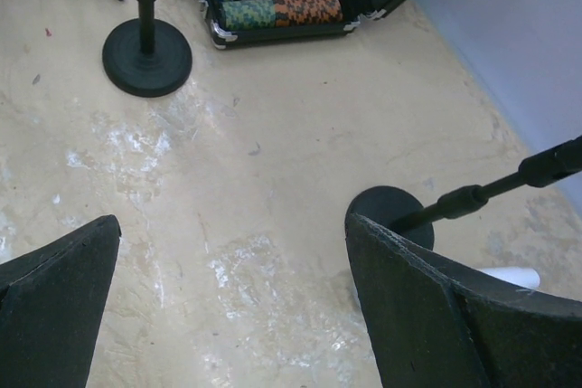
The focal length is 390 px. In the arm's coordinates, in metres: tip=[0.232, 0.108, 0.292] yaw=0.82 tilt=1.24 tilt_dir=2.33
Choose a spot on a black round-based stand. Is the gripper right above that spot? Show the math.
Black round-based stand: pixel (383, 203)
Spot straight below the gripper: (183, 313)
Error right in the image ≈ 0.229 m
Error up in the image ≈ 0.126 m
Image right, in the arm's axes = (cos(yaw), sin(yaw)) = (cos(0.82), sin(0.82)) = (0.682, 0.731)
Image up, in the arm's axes = (-sin(yaw), cos(yaw)) = (-0.731, 0.682)
Move = error right × image right + error up × image up = 0.229 × (0.682, 0.731) + 0.126 × (-0.731, 0.682) = (0.064, 0.253) m
Goal = tip + move = (0.232, 0.108) + (0.064, 0.253) = (0.296, 0.361) m
Distance to move = √(0.064² + 0.253²) = 0.261 m
Lined up (within 0.02 m)? 0.261 ≥ 0.02, so no
